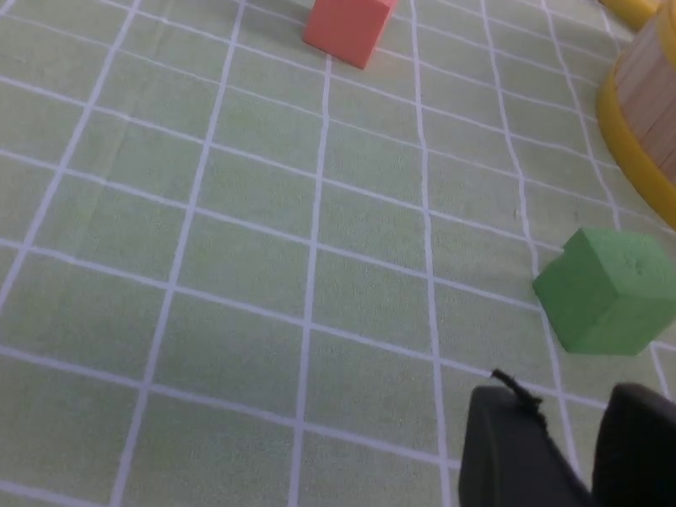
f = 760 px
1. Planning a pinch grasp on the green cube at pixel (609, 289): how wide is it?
5.1 centimetres
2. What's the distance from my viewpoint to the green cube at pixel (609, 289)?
27.0 centimetres
